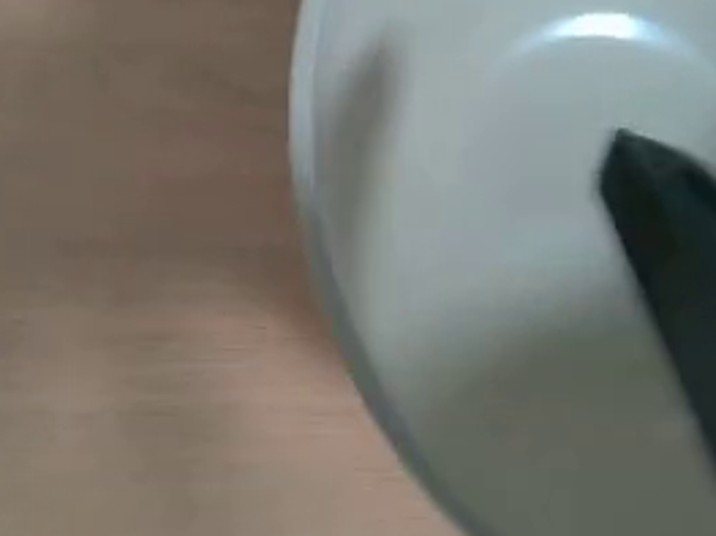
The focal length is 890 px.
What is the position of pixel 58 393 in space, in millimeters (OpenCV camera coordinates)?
(-55, 23, 163)

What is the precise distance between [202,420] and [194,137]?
5.5 cm

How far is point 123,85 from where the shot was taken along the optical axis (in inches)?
6.76

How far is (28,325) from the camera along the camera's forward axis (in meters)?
0.163

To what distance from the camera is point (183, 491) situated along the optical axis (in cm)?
16.5

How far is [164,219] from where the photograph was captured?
17.0 centimetres

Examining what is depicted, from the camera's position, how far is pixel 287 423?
0.170 meters

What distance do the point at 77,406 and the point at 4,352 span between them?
17 mm

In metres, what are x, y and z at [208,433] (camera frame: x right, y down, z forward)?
(-0.028, 0.031, 0.167)

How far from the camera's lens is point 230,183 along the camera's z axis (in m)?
0.173

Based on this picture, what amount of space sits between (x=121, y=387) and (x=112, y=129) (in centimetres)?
5.0

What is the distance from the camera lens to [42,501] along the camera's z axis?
160 mm

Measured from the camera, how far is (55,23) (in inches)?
6.72

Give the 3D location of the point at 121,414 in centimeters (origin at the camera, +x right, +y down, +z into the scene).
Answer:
(-4.4, 2.7, 16.4)

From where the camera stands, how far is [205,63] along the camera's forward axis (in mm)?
175
